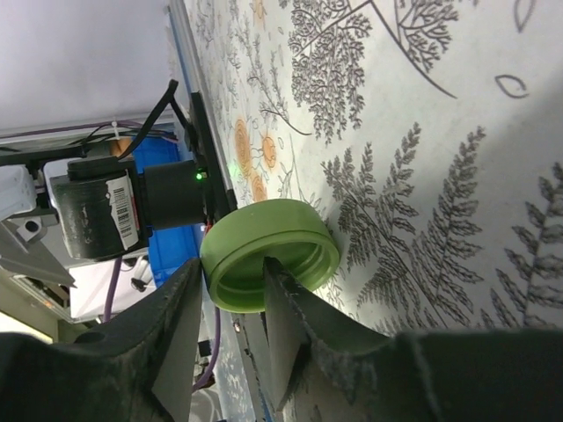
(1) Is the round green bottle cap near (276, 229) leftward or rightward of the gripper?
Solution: I'd say right.
